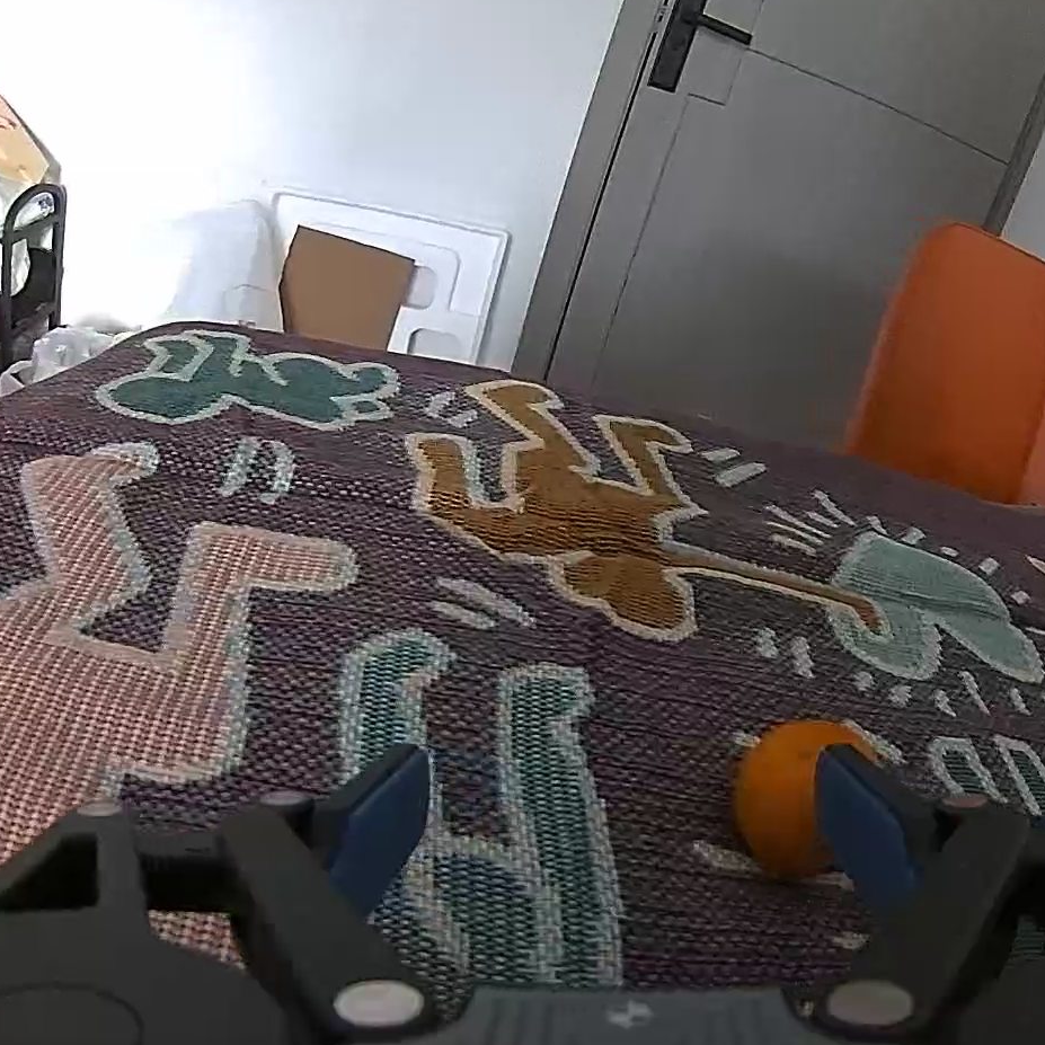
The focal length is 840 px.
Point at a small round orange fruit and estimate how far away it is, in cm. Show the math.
Pixel: (777, 775)
Edge pixels: (761, 866), (826, 721)
Size in the image = sqrt((826 - 761)^2 + (866 - 721)^2) = 159 px
Actual size: about 4.2 cm
Depth = focal length * actual size / size in the image = 840 * 4.2 / 159 = 22.2 cm
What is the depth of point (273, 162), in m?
1.35
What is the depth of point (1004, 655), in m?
0.34
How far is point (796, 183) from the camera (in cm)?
149.4
